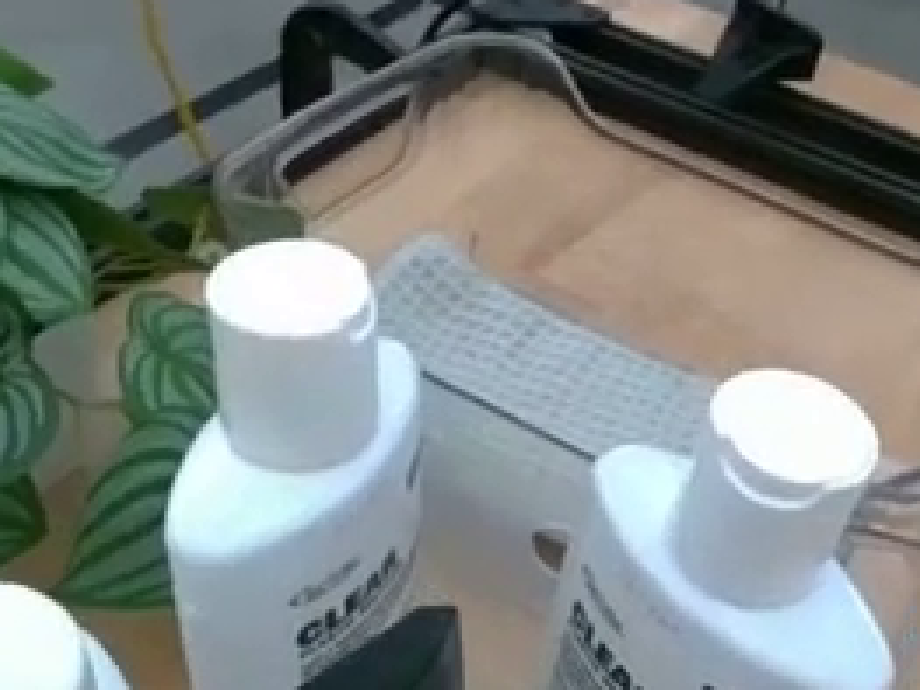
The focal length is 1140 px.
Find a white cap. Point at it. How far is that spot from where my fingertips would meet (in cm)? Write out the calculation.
Where the fingertips would meet: at (688, 644), depth ≈ 11.0 cm
White cap: at (288, 288), depth ≈ 17.9 cm
Ahead = object depth - fingertip depth = 17.9 - 11.0 = 6.9 cm
Right of the fingertips ≈ -5.7 cm
Down from the fingertips ≈ -4.4 cm
Total distance = √(ahead² + right² + down²) = √(6.9² + (-5.7)² + (-4.4)²) = 10.0 cm
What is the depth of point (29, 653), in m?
0.12
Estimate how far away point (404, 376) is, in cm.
21.0
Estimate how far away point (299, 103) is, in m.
0.61
